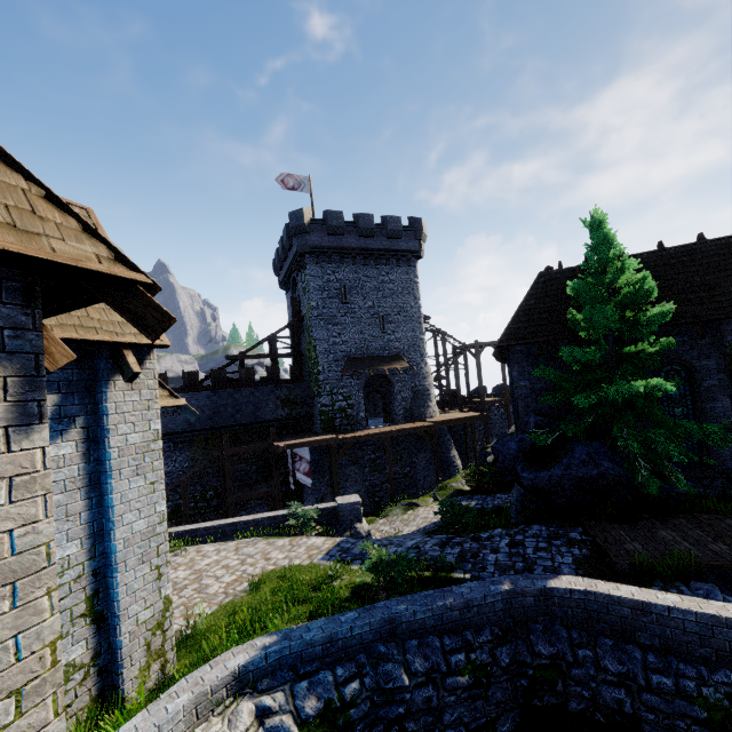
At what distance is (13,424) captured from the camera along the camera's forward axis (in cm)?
275

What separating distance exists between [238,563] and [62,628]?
577cm

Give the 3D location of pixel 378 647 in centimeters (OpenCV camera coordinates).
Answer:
(21, 498, 646)

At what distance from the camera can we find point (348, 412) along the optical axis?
28.4 meters

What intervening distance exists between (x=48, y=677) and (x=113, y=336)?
14.9ft

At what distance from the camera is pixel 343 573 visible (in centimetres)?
958

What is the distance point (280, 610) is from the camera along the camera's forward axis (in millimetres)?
7707

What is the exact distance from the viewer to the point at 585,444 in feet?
37.3

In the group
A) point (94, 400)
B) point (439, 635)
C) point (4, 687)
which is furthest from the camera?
point (439, 635)

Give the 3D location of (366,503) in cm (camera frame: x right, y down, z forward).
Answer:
(4, 1018, 2705)

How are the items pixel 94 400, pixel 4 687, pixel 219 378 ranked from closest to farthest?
1. pixel 4 687
2. pixel 94 400
3. pixel 219 378

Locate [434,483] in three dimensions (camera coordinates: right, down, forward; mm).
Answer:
(5433, 9359, 29219)

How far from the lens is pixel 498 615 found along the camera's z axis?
7.00m

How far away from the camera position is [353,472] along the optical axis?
27312mm

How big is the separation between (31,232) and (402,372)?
27.1 meters

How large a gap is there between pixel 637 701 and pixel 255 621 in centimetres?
704

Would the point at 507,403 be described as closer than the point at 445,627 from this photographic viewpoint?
No

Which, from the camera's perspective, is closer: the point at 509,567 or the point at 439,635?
the point at 439,635

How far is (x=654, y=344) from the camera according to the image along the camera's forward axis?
11.6 metres

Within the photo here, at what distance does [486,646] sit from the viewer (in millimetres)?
6676

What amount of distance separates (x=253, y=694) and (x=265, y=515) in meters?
9.62

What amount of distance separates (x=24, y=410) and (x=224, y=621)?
7.33 m

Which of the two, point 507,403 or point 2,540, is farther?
point 507,403
